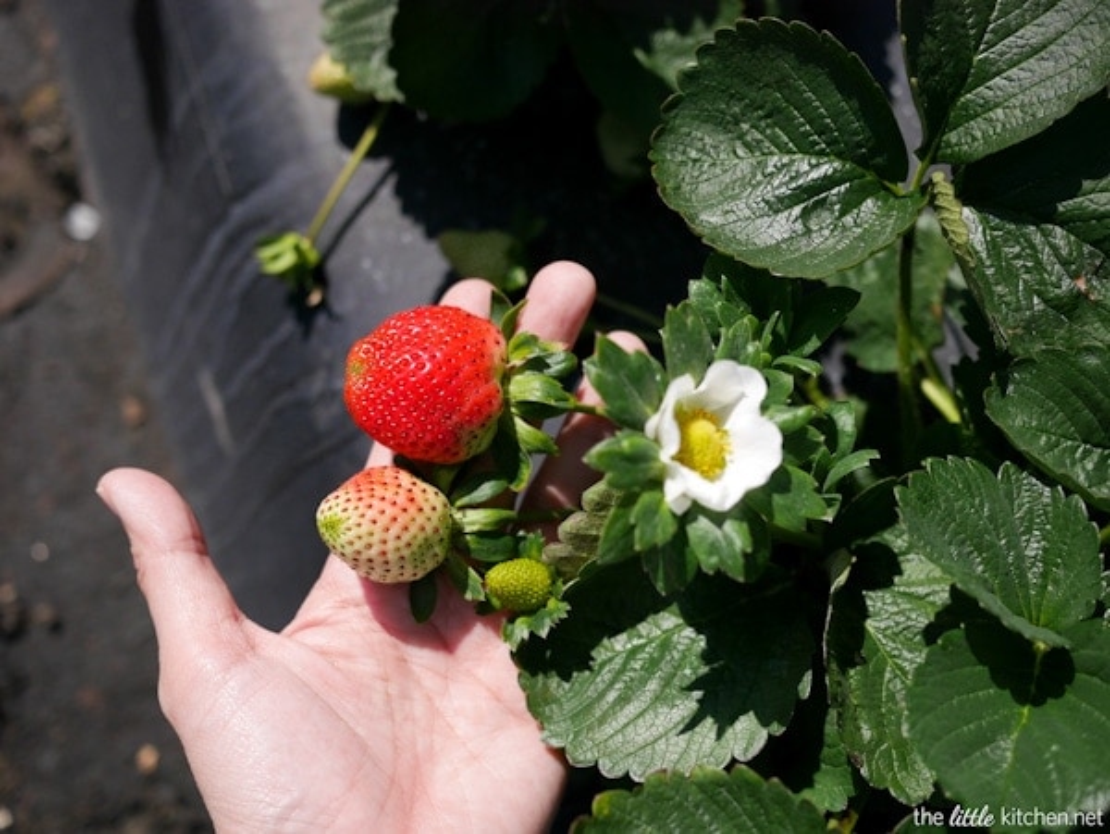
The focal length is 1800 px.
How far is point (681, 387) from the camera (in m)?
0.359
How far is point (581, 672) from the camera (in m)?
0.419
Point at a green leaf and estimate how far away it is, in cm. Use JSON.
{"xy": [668, 674], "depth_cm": 41.3}
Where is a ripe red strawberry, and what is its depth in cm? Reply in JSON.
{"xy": [428, 383], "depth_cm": 41.4}
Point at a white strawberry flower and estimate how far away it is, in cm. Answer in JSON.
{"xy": [715, 437], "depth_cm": 36.5}
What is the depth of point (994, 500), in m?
0.390
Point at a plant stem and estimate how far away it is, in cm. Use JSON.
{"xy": [907, 348], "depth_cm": 43.9}
